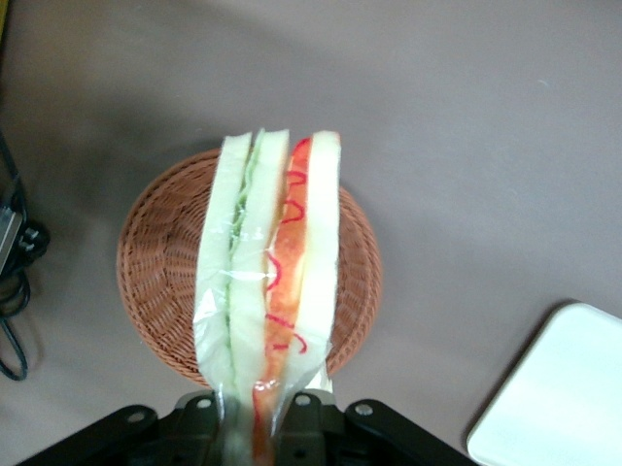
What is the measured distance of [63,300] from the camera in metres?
0.487

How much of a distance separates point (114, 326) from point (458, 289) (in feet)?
1.472

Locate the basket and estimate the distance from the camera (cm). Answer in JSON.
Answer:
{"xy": [166, 263], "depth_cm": 45.7}

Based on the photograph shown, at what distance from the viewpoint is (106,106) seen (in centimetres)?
42.4

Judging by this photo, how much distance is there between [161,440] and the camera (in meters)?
0.098

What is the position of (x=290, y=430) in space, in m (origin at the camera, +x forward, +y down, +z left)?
(0.101, 0.052, 0.006)

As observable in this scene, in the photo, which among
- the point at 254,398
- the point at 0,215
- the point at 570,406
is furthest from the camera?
the point at 570,406

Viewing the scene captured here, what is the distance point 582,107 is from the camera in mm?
413

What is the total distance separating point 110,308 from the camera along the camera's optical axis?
0.488 meters

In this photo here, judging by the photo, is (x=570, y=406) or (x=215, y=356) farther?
(x=570, y=406)

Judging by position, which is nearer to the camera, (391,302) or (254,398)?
(254,398)

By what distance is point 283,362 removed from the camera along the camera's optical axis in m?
0.121

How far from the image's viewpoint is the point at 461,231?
452 millimetres

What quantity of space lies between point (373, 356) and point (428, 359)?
0.237 ft

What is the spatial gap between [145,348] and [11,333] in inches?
6.73

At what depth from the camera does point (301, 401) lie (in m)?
0.116

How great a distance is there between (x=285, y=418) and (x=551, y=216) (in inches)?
17.77

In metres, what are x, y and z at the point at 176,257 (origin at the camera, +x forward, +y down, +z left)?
(0.455, 0.024, 0.166)
